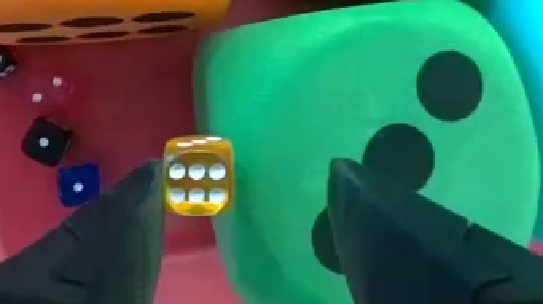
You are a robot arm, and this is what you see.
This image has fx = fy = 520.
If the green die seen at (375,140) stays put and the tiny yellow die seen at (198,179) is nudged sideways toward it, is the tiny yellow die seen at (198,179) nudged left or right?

Right

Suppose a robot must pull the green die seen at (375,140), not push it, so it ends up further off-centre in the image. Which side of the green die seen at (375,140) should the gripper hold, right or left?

Right

